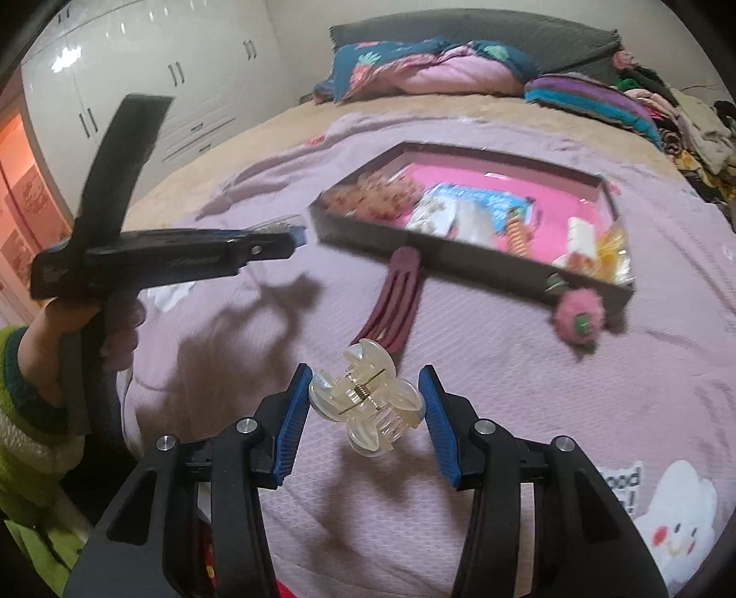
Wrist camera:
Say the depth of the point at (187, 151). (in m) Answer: 1.66 meters
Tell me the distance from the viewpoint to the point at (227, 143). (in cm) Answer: 103 centimeters
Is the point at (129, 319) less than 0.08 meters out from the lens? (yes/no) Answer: no
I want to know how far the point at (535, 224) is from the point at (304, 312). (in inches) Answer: 10 inches
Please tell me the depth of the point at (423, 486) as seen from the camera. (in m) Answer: 0.13 meters
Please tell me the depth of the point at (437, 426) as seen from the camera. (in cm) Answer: 8 centimeters
